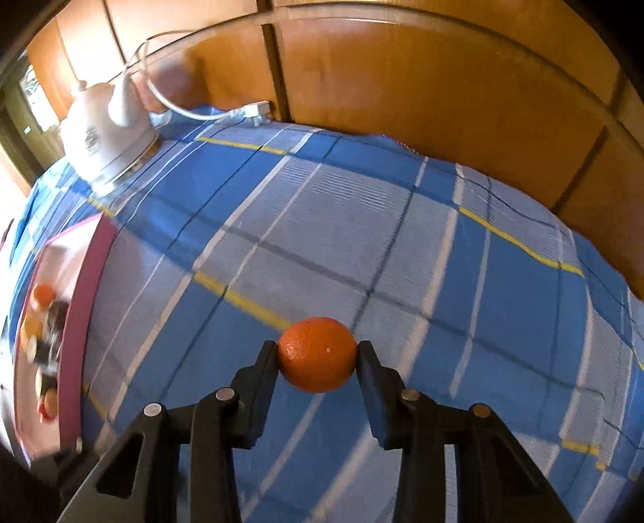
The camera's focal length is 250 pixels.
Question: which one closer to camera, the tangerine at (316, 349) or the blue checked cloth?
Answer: The tangerine is nearer the lens.

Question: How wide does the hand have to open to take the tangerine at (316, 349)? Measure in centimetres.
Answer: I'd estimate 3.7 centimetres.

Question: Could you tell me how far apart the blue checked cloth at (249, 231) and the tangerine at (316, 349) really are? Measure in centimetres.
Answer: It's about 12.6 centimetres.

